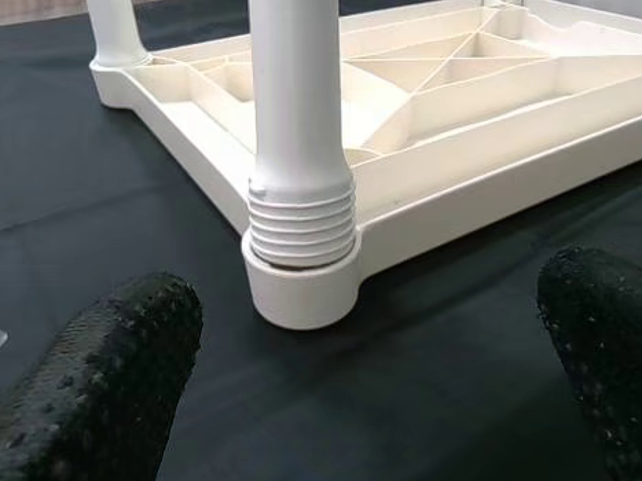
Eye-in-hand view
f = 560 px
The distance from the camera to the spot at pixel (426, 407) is 214 mm.
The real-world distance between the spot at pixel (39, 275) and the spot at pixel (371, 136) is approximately 204 mm.
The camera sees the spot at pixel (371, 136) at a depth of 349 mm.
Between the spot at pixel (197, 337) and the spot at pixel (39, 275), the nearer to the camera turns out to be the spot at pixel (197, 337).
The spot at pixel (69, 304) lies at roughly 271 mm from the camera.
